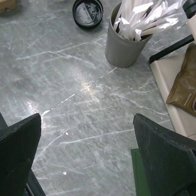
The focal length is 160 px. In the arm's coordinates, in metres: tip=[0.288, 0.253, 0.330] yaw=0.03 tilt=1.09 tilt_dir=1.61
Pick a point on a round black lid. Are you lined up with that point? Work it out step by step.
Round black lid: at (87, 13)
Where the gripper would land, going straight down: (94, 126)
Error right in the picture: about -0.020 m
Error up in the picture: about 0.343 m
Picture right, in the arm's axes = (cos(yaw), sin(yaw)) = (cos(0.03), sin(0.03)) = (1.000, 0.030)
Picture up, in the arm's axes = (-sin(yaw), cos(yaw)) = (-0.030, 1.000)
Move = error right * picture right + error up * picture up = -0.020 * (1.000, 0.030) + 0.343 * (-0.030, 1.000) = (-0.030, 0.342) m
Goal = tip + move = (0.288, 0.253) + (-0.030, 0.342) = (0.258, 0.595) m
Distance to move = sqrt((-0.030)^2 + 0.342^2) = 0.343 m
Lined up (within 0.02 m)? 0.343 >= 0.02, so no
